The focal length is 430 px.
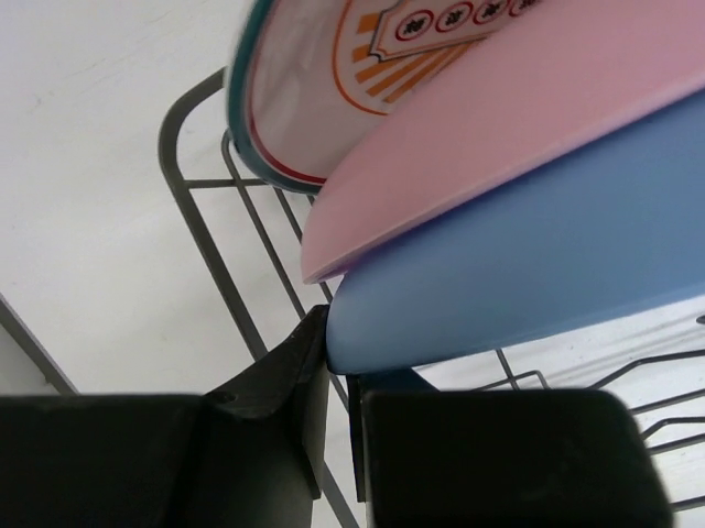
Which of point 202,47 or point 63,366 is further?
point 63,366

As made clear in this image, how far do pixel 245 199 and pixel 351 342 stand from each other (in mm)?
199

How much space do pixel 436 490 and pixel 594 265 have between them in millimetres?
51

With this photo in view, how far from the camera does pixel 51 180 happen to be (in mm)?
283

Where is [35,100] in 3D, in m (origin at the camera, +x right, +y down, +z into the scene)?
(-0.198, -0.105, 0.264)

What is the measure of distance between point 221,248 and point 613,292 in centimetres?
25.7

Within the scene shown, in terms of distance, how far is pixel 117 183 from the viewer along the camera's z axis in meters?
0.279

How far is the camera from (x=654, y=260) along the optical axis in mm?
62

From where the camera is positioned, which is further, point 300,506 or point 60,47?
point 60,47

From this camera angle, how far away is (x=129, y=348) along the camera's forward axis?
329 mm

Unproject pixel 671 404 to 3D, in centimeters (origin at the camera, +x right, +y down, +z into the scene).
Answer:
(21.9, 9.3, 29.5)

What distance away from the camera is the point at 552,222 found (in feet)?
0.232

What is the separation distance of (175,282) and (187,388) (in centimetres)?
9.3

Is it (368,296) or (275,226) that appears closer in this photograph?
(368,296)

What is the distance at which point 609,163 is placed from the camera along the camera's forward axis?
2.60 inches

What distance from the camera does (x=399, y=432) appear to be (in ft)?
0.105

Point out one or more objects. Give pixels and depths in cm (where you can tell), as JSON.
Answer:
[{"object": "pink plate", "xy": [496, 132]}, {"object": "blue plate", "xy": [529, 275], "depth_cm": 7.3}]

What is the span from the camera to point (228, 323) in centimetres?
31.0
